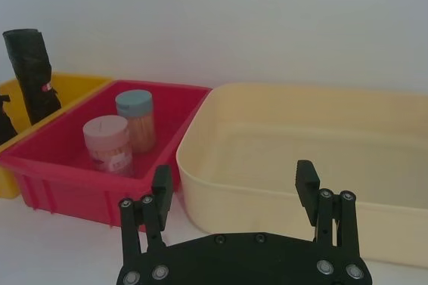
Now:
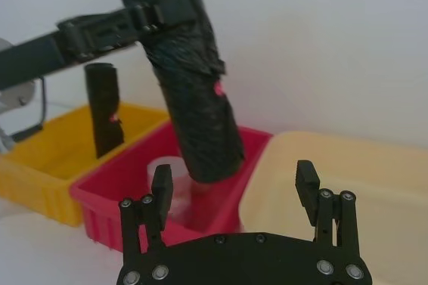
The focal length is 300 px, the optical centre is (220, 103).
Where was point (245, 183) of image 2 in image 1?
[183, 133]
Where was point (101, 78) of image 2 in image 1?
[26, 44]
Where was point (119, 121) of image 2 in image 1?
[52, 88]
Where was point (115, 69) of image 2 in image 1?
[40, 34]
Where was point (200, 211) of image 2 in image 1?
[144, 167]
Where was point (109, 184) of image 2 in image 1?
[45, 151]
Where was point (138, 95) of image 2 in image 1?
[74, 64]
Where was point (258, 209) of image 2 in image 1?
[201, 158]
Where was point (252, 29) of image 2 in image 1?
out of view
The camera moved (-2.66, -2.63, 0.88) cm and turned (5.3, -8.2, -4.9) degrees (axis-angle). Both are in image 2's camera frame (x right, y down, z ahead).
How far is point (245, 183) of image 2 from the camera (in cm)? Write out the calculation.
Same point in image 1: (183, 133)
Lens distortion: small
Without the rotation = (183, 133) rotated by (-5.3, 8.2, 4.9) degrees = (222, 160)
Disparity in x = 222 - 245 = -23 px
Pixels from centre = 222 - 220 = 2 px
Depth = (focal length * move right - pixels from centre * move ahead) / disparity = (300 * (-2.66) - 2 * 0.88) / (-23) = (-798 - 1.76) / (-23) = -799.76 / (-23) = 34.8 cm
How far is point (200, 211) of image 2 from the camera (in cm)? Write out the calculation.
Same point in image 1: (144, 167)
Lens distortion: small
Without the rotation = (144, 167) rotated by (-5.3, 8.2, 4.9) degrees = (181, 190)
Disparity in y = 190 - 211 = -21 px
Pixels from centre = 190 - 103 = 87 px
Depth = (focal length * move down - pixels from centre * move ahead) / disparity = (300 * (-2.63) - 87 * 0.88) / (-21) = (-789 - 76.56) / (-21) = -865.56 / (-21) = 41.2 cm
